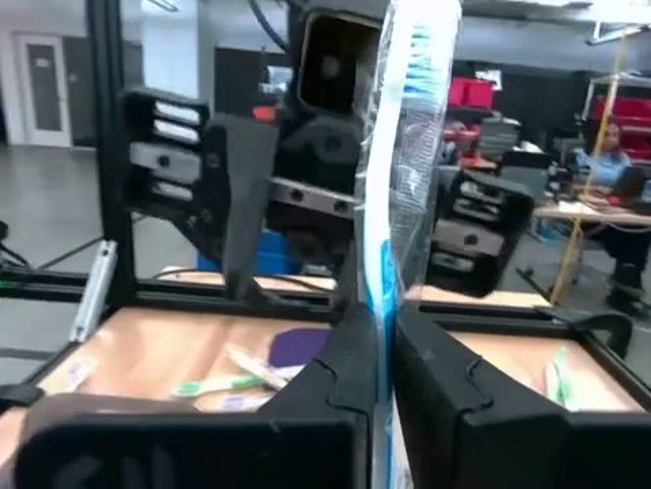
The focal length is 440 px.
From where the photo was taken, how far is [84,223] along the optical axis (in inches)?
146.32

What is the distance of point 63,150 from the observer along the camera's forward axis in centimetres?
545.7

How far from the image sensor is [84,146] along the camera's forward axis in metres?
5.361

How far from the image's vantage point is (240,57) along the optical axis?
4451mm

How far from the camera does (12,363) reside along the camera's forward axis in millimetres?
1928

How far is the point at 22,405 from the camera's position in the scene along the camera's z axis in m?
0.465

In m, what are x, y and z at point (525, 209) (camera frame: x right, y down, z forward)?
(0.087, -0.015, 0.188)

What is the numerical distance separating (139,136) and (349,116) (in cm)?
9.3

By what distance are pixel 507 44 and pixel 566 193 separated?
2972 millimetres

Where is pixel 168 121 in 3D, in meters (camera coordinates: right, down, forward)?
(-0.067, -0.052, 0.188)

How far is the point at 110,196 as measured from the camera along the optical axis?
2.100ft

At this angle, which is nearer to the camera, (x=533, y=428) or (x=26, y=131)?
(x=533, y=428)

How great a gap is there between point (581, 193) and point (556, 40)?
3.090 metres

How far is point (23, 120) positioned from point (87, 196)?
1.500 metres

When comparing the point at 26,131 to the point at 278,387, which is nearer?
the point at 278,387

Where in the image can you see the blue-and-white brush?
[379, 152]

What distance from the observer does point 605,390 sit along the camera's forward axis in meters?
0.555

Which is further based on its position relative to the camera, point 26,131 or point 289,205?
point 26,131
